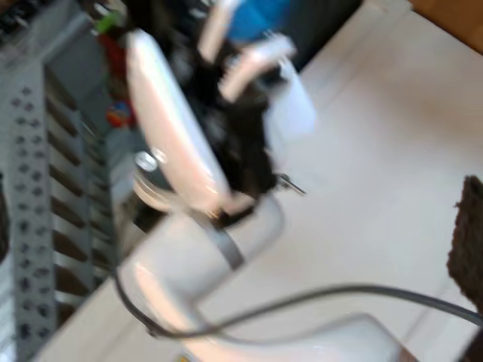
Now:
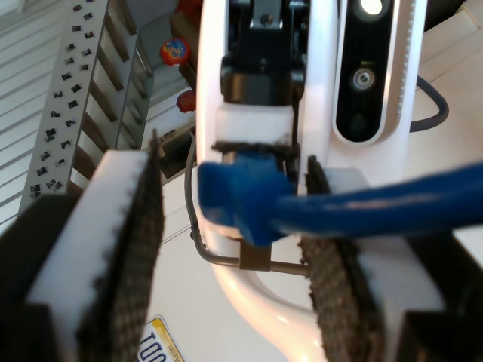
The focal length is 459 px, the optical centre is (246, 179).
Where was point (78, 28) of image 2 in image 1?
[22, 120]
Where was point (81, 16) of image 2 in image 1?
[22, 109]
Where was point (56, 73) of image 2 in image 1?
[13, 167]
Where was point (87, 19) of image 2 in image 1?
[28, 110]
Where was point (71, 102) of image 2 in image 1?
[35, 190]
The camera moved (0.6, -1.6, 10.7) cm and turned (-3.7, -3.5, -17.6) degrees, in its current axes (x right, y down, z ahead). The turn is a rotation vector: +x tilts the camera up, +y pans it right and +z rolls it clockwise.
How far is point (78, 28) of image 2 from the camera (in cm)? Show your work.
Match in image 1: (22, 120)
Lens distortion: small
With the camera's turn undone = (22, 120) rotated by (3.7, 3.5, 17.6) degrees = (84, 32)
Disparity in x = 84 - 78 = 6 px, too small to triangulate
Estimated depth ~ 298.2 cm
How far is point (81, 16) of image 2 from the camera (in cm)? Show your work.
Match in image 1: (22, 109)
Lens distortion: small
With the camera's turn undone = (22, 109) rotated by (3.7, 3.5, 17.6) degrees = (87, 21)
Disparity in x = 87 - 81 = 6 px, too small to triangulate
Estimated depth ~ 298.4 cm
